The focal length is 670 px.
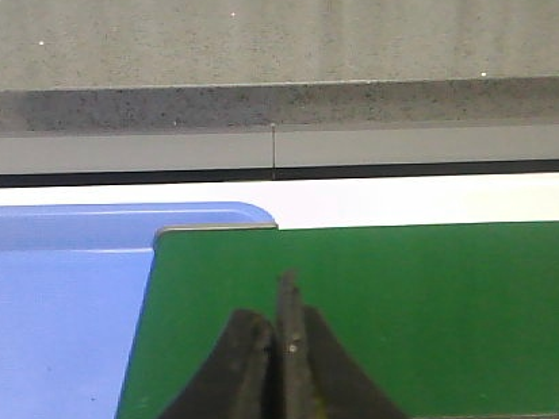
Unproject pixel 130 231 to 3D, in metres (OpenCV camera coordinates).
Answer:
(-0.112, 0.017, 0.500)

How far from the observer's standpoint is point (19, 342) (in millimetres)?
429

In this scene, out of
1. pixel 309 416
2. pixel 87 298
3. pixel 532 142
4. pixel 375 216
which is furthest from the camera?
pixel 532 142

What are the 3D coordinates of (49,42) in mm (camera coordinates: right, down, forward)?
(-215, -156, 623)

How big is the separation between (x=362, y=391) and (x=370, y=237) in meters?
0.33

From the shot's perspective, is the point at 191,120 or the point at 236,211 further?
the point at 191,120

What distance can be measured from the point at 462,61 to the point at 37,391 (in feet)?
1.38

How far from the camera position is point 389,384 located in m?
0.31

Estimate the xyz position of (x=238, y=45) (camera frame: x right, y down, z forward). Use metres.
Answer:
(-0.038, -0.152, 0.614)

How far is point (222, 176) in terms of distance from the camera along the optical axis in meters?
0.60

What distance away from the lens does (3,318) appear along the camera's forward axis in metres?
0.45

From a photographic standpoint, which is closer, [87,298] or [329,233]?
[329,233]

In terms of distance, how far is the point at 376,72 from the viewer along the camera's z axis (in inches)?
21.94

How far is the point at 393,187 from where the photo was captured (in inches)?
23.06

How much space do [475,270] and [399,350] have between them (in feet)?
0.26

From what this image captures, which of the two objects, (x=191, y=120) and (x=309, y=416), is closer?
(x=309, y=416)

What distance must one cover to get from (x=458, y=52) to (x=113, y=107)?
11.92 inches

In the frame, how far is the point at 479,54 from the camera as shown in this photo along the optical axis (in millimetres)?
584

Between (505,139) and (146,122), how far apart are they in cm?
30.9

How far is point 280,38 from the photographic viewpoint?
2.054 feet

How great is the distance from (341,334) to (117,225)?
226 mm

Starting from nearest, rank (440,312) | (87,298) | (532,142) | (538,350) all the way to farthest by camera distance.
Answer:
1. (538,350)
2. (440,312)
3. (87,298)
4. (532,142)

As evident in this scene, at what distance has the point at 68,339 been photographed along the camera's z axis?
16.89 inches
